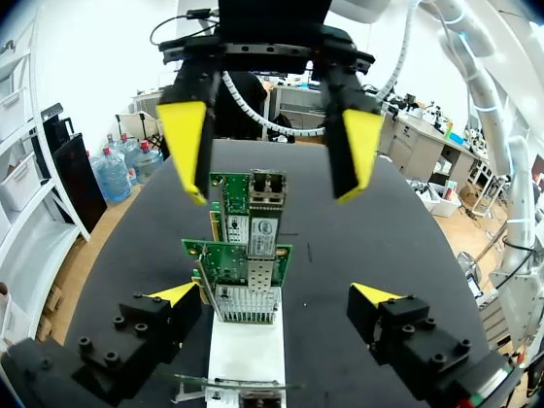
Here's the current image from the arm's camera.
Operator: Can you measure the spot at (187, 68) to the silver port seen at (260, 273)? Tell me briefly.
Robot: 5.2 inches
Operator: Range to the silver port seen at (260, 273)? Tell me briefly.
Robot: The depth is 5.0 inches.
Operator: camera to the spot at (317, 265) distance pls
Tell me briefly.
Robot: About 11.1 inches from the camera.
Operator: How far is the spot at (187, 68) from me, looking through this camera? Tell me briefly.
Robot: 3.5 inches, roughly.
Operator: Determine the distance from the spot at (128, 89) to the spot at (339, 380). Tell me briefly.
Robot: Around 115.7 inches, point to point.
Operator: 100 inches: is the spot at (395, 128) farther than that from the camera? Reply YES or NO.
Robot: NO
